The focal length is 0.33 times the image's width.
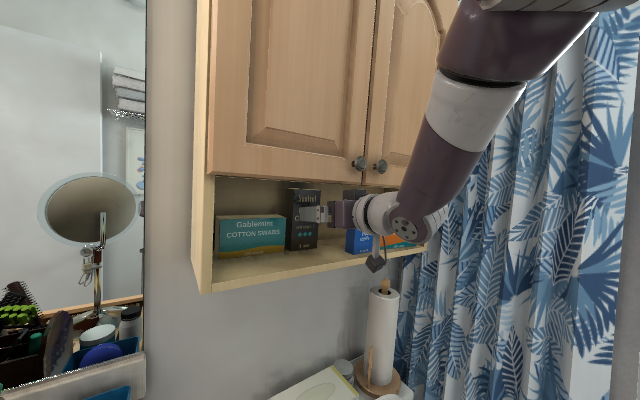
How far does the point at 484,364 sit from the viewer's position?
27.15 inches

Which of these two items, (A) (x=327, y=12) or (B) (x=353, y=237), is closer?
(A) (x=327, y=12)

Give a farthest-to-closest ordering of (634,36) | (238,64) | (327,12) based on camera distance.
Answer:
(634,36), (327,12), (238,64)

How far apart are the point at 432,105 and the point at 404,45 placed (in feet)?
1.436

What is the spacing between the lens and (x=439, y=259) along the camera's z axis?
752 millimetres

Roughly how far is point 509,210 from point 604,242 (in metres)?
0.187

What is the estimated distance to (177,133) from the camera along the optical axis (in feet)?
1.563

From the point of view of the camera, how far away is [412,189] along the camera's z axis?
26.6 centimetres

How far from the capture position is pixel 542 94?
1.880 ft

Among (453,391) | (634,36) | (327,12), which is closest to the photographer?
(327,12)

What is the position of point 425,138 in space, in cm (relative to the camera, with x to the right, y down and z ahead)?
(10.5, -6.1, 22.8)

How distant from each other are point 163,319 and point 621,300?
103.1 centimetres

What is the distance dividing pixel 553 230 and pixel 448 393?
588 millimetres

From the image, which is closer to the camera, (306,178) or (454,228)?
(306,178)

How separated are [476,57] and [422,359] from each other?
1.008 m

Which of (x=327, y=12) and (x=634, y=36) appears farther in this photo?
(x=634, y=36)

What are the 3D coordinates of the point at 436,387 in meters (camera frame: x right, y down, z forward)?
(0.401, 0.645, 0.784)

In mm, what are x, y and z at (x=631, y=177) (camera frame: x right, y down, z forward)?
(708, -51, 518)

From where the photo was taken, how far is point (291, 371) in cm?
69.8

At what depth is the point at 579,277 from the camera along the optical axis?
50.7cm

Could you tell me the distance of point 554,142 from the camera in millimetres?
540

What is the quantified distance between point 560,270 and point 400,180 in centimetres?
46.5

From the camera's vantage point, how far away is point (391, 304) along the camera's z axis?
0.684 meters
